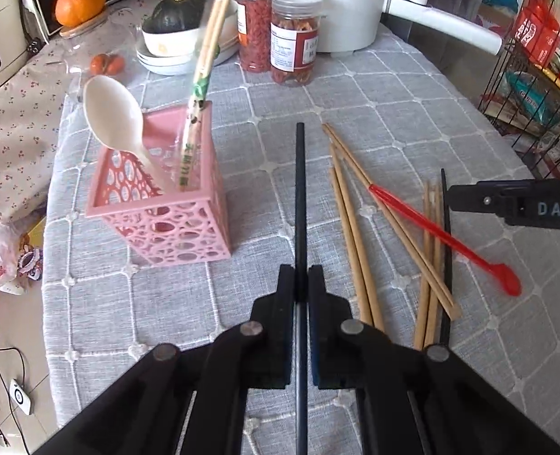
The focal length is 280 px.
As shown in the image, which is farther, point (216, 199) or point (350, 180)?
point (350, 180)

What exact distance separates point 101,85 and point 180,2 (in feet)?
0.859

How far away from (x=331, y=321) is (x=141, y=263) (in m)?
0.192

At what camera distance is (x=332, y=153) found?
0.869 ft

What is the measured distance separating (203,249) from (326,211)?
108mm

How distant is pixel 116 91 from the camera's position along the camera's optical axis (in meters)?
0.137

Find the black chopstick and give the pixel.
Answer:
(300, 191)

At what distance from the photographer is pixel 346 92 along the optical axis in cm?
31.7

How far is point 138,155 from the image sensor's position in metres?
0.157

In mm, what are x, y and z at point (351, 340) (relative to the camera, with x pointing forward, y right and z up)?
(69, 19, -31)

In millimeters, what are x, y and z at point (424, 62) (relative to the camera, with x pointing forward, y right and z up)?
(363, 241, 275)

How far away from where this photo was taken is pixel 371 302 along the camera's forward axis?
0.196 meters

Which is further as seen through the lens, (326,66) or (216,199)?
(326,66)

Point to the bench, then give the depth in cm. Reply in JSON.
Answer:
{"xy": [403, 118], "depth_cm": 29.5}

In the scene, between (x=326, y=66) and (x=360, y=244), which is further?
(x=326, y=66)

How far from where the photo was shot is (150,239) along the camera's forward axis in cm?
17.1

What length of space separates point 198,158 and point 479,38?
1.449 feet

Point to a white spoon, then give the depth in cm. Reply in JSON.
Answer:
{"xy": [115, 123], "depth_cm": 14.6}

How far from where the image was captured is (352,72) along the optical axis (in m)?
0.338

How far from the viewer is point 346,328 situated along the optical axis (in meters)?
0.073
